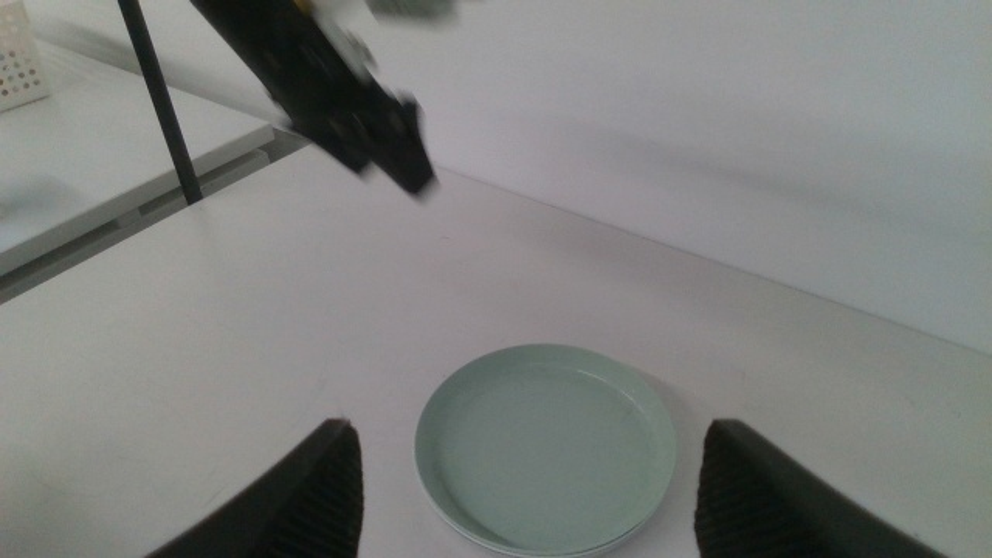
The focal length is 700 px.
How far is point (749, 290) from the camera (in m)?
0.644
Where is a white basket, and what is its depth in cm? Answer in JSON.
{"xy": [22, 78], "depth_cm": 103.6}
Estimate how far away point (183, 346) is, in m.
0.635
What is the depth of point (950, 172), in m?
0.537
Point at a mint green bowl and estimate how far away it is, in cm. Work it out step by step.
Position in the image: (546, 433)
Edge pixels: (416, 450), (675, 450)
Apparent size = 675 - 416 = 259 px
Actual size ~ 18.6 cm
Depth = focal length * actual size / apparent size = 700 * 18.6 / 259 = 50.3 cm
